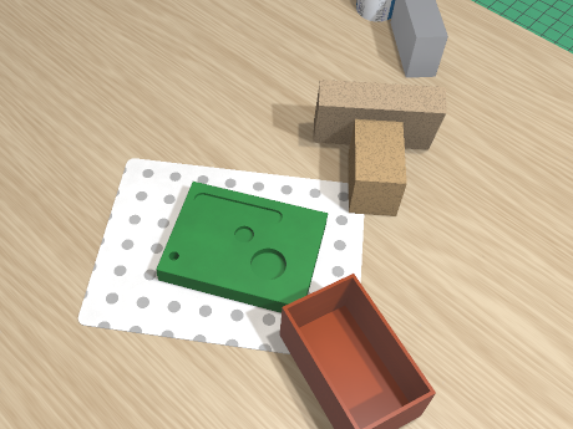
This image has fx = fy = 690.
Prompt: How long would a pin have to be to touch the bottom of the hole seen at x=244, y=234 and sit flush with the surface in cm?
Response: about 0.6cm

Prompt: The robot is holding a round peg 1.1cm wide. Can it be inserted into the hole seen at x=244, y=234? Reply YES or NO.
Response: YES

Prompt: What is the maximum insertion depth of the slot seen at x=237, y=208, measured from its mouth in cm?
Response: about 0.4cm

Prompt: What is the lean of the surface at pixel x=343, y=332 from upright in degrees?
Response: about 90 degrees

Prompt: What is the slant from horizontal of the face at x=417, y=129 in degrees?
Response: about 78 degrees

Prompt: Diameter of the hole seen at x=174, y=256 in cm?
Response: about 1.0cm

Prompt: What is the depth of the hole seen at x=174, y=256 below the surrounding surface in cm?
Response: about 1.4cm

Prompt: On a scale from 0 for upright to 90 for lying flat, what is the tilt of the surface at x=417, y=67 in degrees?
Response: about 0 degrees

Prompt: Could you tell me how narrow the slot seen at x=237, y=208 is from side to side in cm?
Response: about 1.8cm

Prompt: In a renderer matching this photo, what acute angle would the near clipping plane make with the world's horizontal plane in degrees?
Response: about 34 degrees

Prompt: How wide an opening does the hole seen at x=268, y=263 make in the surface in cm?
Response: about 3.6cm

